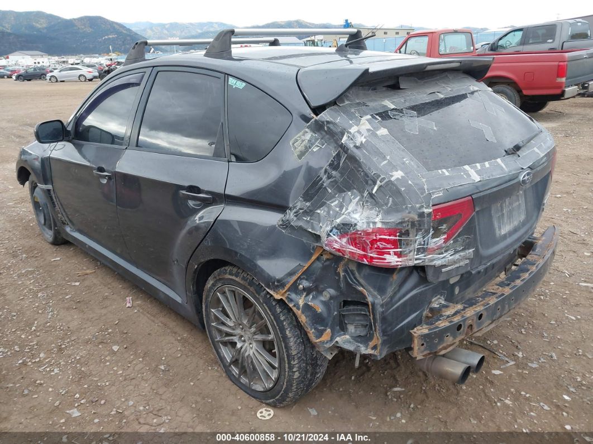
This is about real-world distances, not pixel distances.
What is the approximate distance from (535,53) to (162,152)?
31.3ft

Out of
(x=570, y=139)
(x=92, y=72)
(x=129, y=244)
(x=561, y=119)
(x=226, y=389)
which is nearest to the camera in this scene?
(x=226, y=389)

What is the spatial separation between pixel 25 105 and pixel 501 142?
2124 centimetres

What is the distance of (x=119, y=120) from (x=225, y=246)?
152 centimetres

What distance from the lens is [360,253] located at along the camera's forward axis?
1.95 m

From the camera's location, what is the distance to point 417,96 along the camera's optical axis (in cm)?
246

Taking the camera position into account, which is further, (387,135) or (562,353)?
(562,353)

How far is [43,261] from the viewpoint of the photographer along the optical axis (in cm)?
449

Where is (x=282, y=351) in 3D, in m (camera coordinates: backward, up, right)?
(-2.33, -0.65, -0.07)

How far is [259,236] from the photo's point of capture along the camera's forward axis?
2.26 m

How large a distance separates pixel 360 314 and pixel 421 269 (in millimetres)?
343

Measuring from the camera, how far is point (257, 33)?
120 inches

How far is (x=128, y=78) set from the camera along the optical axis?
3287mm

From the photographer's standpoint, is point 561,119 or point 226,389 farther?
point 561,119

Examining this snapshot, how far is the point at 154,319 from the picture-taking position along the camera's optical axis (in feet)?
11.4

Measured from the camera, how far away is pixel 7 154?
954 centimetres

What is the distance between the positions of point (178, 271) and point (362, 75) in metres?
1.62

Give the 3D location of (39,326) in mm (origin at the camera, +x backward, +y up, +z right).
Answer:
(-3432, -780, -1922)

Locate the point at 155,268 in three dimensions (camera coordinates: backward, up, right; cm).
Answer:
(-312, -32, -96)

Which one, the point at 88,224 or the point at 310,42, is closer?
the point at 88,224

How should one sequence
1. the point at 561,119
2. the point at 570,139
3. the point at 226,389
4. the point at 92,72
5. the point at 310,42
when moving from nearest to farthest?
1. the point at 226,389
2. the point at 570,139
3. the point at 561,119
4. the point at 310,42
5. the point at 92,72

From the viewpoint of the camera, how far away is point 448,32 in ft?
38.9

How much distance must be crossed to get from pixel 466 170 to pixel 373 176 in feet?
1.61
